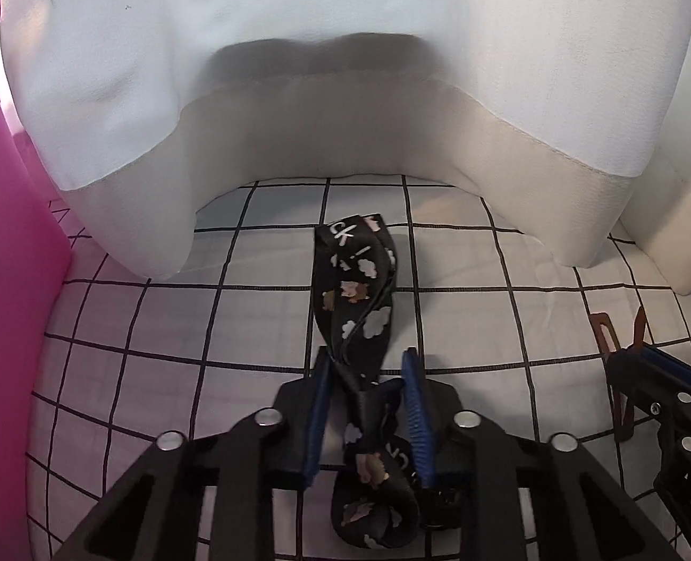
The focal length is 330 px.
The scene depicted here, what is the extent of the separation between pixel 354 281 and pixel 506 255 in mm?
86

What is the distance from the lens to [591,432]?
0.340 ft

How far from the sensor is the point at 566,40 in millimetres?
68

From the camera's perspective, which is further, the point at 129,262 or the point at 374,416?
the point at 129,262

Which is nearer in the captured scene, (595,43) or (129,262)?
(595,43)

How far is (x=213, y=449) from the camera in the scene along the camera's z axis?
0.073 meters

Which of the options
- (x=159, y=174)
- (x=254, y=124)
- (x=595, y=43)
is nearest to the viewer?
(x=595, y=43)

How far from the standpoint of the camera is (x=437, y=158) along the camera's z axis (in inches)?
7.04

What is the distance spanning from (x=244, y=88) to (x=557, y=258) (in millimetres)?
199

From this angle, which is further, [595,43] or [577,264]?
[577,264]

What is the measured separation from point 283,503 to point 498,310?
0.126m

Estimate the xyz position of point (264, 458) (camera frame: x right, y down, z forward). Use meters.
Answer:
(-0.020, 0.042, 0.068)

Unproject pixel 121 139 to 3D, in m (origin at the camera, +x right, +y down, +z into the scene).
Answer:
(-0.094, -0.057, 0.103)

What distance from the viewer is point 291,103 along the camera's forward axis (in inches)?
6.37

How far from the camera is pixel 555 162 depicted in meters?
0.109

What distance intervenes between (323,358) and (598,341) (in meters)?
0.135

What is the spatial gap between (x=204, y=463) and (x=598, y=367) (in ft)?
0.544

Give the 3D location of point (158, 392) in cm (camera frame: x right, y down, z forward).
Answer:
(-8.6, 5.1, 12.6)

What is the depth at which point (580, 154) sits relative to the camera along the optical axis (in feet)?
0.320

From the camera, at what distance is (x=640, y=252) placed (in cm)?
15.6

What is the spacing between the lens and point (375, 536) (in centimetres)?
8.2

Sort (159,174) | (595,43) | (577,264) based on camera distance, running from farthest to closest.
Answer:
(577,264), (159,174), (595,43)

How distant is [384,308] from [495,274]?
0.065 meters
